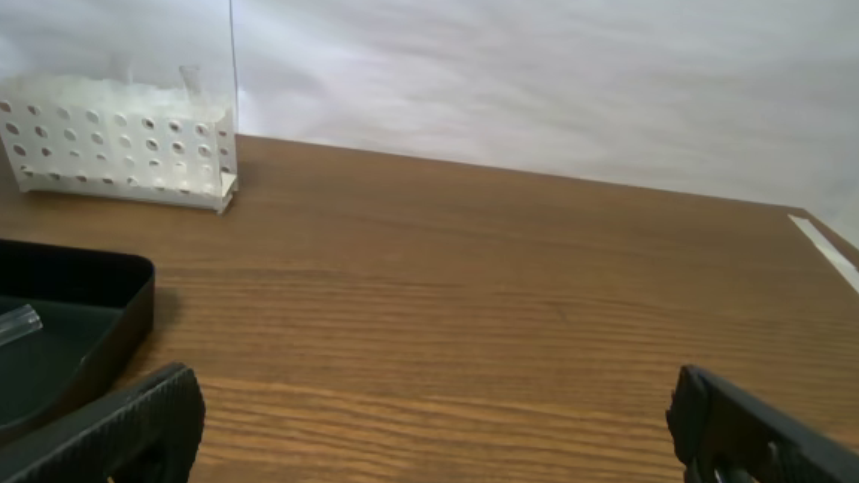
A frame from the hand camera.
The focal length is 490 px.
The side-to-side move that centers the gripper on the translucent white perforated rack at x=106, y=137 is thirty centimetres left.
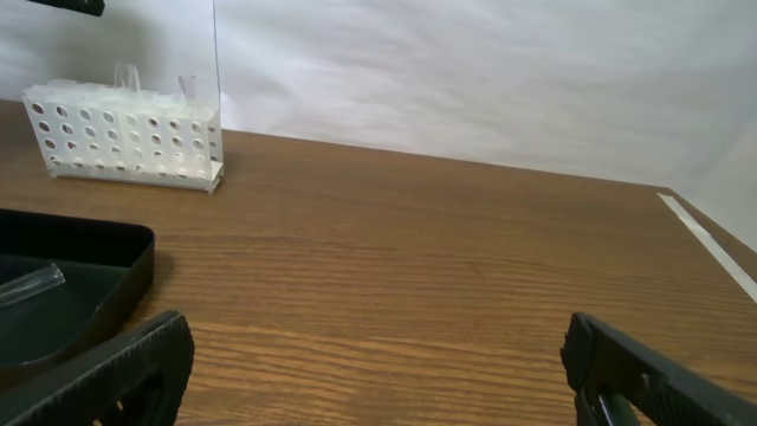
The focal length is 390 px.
The side-to-side move that centers the gripper on the translucent white perforated rack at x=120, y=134 is thirty centimetres left.
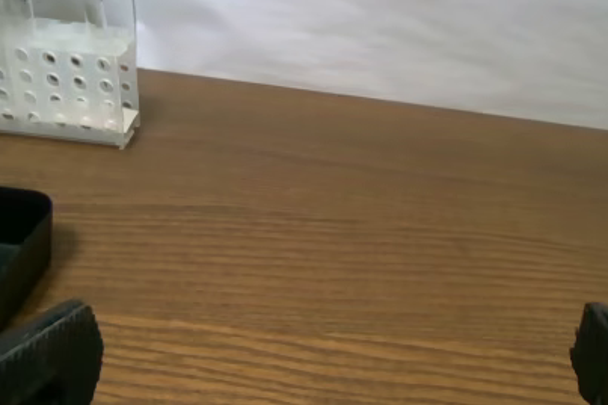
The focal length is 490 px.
The side-to-side move that centers the gripper on the translucent white perforated rack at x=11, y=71 is twenty-nine centimetres left.
